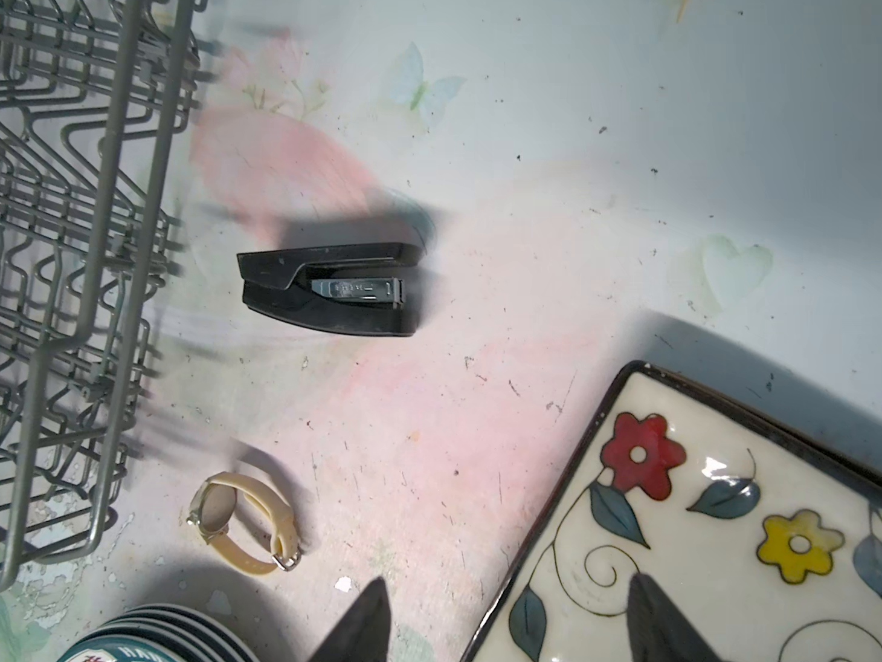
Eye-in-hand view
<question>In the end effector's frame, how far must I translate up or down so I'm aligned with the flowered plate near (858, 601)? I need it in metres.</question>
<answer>down: 0.085</answer>
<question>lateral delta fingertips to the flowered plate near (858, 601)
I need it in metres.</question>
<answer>right: 0.161</answer>
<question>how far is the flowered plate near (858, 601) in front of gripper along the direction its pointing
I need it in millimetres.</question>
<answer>58</answer>
